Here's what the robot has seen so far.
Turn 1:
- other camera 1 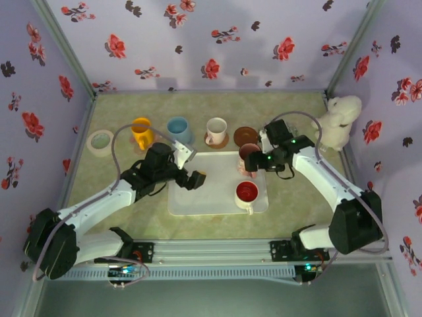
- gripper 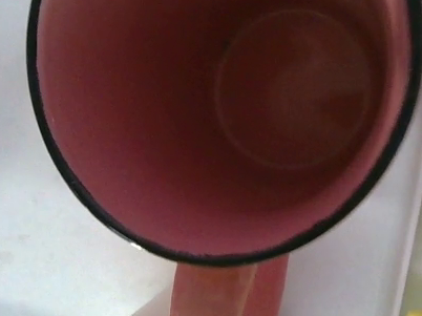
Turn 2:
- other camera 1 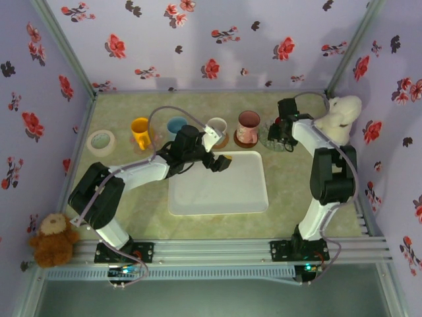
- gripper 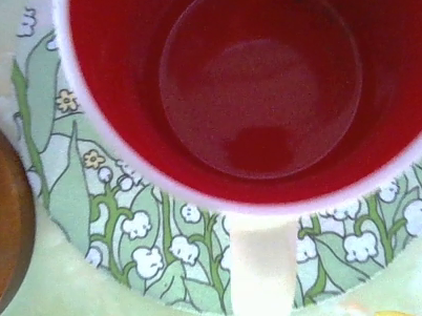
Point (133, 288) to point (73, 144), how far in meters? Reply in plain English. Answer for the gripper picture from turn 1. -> Approximately 0.154 m.
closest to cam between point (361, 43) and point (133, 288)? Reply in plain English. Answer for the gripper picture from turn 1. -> Looks like point (361, 43).
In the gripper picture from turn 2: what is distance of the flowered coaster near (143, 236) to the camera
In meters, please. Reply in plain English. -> About 0.162 m from the camera.
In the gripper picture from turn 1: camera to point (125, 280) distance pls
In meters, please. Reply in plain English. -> I'd say 0.237 m.
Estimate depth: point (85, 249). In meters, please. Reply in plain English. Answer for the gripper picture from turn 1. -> That's 0.245 m.
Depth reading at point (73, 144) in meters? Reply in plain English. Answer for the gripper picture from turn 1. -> It's about 0.103 m away.
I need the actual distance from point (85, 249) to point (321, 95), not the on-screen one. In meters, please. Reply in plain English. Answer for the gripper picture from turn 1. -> About 0.161 m, straight-line.
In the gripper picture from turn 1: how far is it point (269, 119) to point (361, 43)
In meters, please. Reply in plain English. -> The distance is about 0.051 m.
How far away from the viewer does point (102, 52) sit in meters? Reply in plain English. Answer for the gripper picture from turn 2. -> The depth is 0.096 m.
